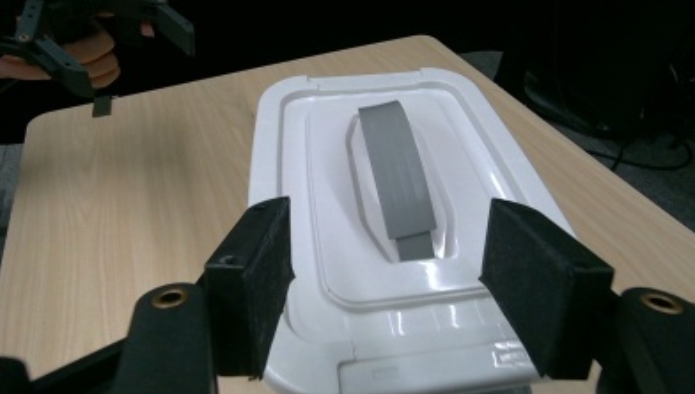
Q: Give the depth of the spot at x=413, y=229 relative to the camera.
A. 18 centimeters
B. 62 centimeters
C. 42 centimeters
D. 28 centimeters
A: A
Q: Give me the range from the camera to the spot at x=179, y=116.
A. 49 centimeters
B. 98 centimeters
C. 70 centimeters
A: A
Q: Using depth, how far is the spot at x=179, y=116 from the spot at x=493, y=123?
A. 16 centimeters
B. 10 centimeters
C. 25 centimeters
D. 39 centimeters
A: D
Q: what is distance between the spot at x=413, y=229 and the spot at x=43, y=61
A. 4 centimeters
B. 26 centimeters
C. 7 centimeters
D. 14 centimeters
A: B
Q: Along the viewing direction, how far away is the spot at x=435, y=110?
A. 16 centimeters
B. 48 centimeters
C. 28 centimeters
A: C
Q: Next, the distance between the spot at x=435, y=110 and the spot at x=2, y=169.
A. 87 centimeters
B. 676 centimeters
C. 173 centimeters
D. 342 centimeters
A: C
